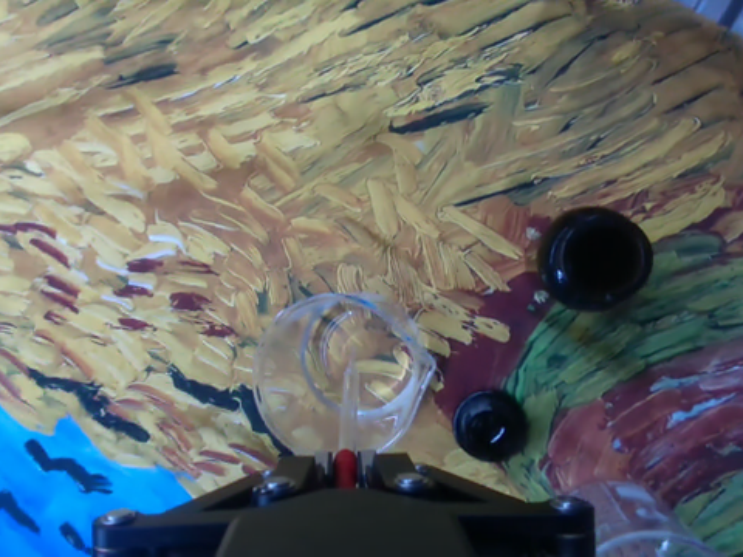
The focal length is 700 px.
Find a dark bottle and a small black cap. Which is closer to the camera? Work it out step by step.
Dark bottle: pixel (596, 259), depth ≈ 33.7 cm
Small black cap: pixel (489, 424), depth ≈ 42.1 cm
Compare the depths: 33.7 < 42.1
Closer to the camera: dark bottle
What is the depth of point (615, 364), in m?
0.428
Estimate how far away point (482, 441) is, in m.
0.423
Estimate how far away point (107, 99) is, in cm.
47.4
